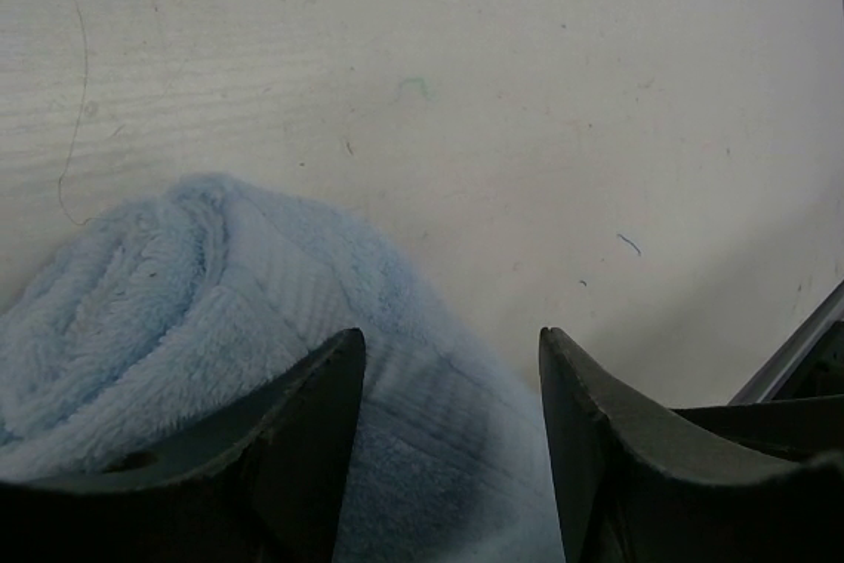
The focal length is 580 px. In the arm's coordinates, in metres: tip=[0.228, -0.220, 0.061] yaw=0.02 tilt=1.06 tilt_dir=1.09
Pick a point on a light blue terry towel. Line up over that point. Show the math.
Light blue terry towel: at (188, 295)
Spot straight below the gripper: (344, 319)
Offset right in the image: about -0.056 m
Offset up in the image: about 0.012 m
Image right, in the arm's axes = (cos(yaw), sin(yaw)) = (cos(0.02), sin(0.02)) = (1.000, 0.020)
Image up, in the arm's axes = (-sin(yaw), cos(yaw)) = (-0.020, 1.000)
Move = offset right * image right + offset up * image up = -0.056 * (1.000, 0.020) + 0.012 * (-0.020, 1.000) = (-0.056, 0.011) m
New position = tip + move = (0.228, -0.220) + (-0.056, 0.011) = (0.172, -0.209) m
Length of the move = sqrt((-0.056)^2 + 0.011^2) = 0.057 m
Lined up before moving (within 0.02 m)? 0.057 >= 0.02, so no
